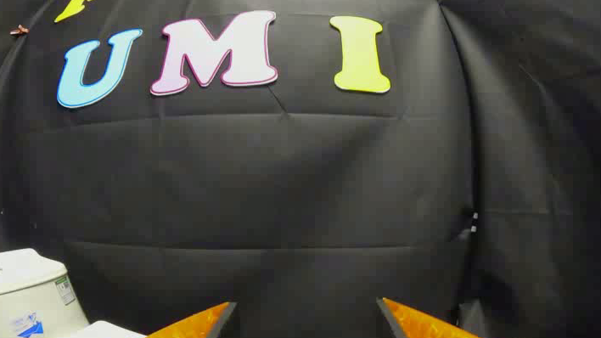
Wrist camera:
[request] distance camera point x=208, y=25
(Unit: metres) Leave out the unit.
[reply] 0.738
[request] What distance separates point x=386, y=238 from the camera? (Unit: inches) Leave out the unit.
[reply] 27.1
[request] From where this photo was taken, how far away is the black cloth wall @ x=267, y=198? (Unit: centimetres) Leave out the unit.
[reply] 67.7
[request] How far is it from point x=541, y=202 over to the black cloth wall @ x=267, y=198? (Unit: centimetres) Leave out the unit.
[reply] 69.6
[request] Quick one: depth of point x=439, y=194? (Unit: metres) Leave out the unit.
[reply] 0.724
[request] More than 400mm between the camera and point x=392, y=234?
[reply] yep
